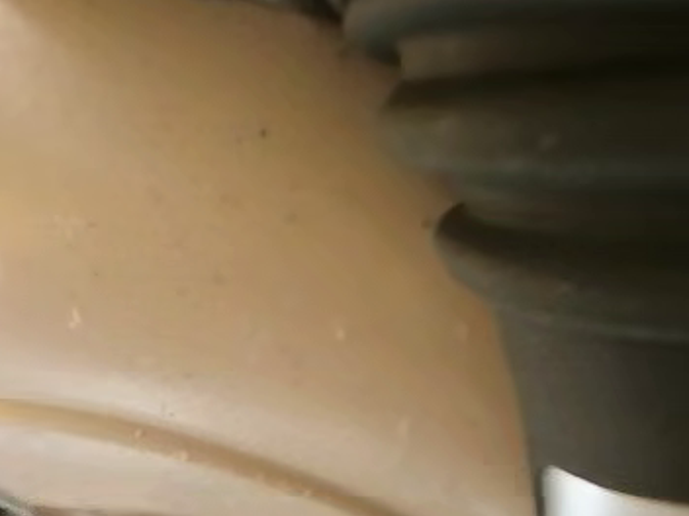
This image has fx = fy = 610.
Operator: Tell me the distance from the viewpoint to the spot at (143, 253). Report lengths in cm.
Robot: approx. 8.6 centimetres
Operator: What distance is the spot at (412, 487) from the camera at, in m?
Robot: approx. 0.091 metres
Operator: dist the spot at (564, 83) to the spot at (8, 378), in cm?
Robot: approx. 9.0 centimetres
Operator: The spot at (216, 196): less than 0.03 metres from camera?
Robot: no
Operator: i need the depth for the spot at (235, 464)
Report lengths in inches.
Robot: approx. 3.7 inches
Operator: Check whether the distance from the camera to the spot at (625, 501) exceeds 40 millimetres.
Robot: yes
